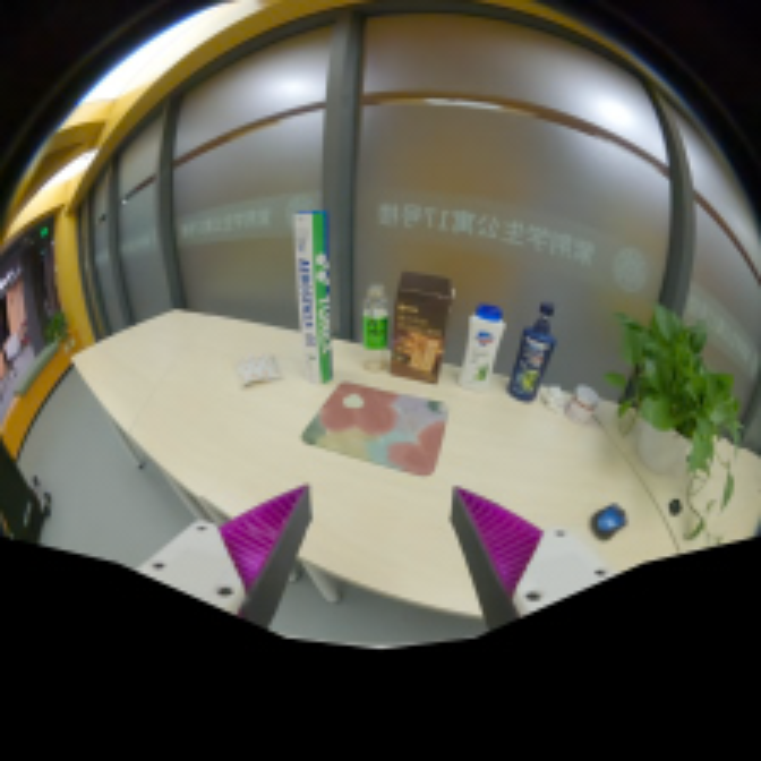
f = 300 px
the brown box aperture needed	4 in
the patterned mouse mat camera range	23 in
the pale table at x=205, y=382 z-depth	27 in
measured distance the white bottle at x=484, y=344 to the brown box at x=422, y=327	6 in
farther target (the small dark mouse, the green bottle at x=375, y=327)	the green bottle
